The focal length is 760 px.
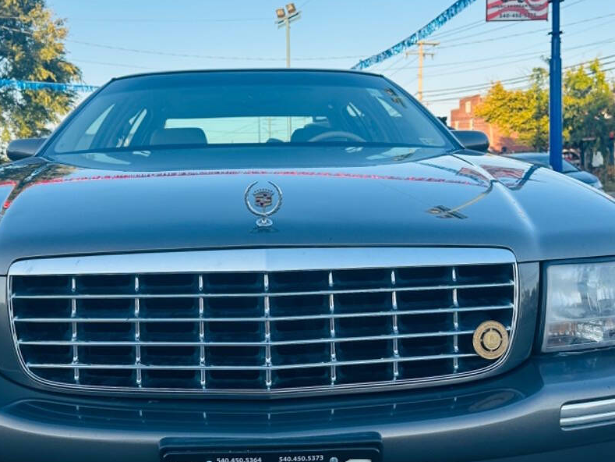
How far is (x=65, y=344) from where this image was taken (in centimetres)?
155

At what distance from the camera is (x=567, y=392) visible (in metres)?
1.57

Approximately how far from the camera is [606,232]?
1789 mm

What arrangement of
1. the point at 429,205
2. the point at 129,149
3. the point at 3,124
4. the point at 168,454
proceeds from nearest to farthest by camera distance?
the point at 168,454 < the point at 429,205 < the point at 129,149 < the point at 3,124

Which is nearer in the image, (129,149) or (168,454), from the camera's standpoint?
(168,454)

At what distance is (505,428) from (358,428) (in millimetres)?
298

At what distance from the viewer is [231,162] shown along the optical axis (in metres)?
2.16

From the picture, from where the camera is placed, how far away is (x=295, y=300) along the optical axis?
5.10 feet

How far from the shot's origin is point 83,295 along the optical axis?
1.54m

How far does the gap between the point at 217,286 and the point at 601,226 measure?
0.91 meters

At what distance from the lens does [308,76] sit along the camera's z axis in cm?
322

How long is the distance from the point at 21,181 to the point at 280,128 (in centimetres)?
111

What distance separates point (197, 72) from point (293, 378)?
6.42 feet

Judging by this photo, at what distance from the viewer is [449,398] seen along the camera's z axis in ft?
5.17

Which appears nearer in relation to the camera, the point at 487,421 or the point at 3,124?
the point at 487,421

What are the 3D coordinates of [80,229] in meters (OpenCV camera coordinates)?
(-0.48, 0.00, 1.59)

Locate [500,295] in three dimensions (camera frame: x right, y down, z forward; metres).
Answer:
(0.41, 0.14, 1.66)

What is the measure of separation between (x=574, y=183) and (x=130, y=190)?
1.23m

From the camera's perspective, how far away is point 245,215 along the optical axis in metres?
1.63

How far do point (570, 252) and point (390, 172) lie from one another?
0.56 m

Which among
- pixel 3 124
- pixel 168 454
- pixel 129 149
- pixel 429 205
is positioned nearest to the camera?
pixel 168 454

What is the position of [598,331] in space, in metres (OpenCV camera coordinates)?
(0.65, 0.23, 1.76)
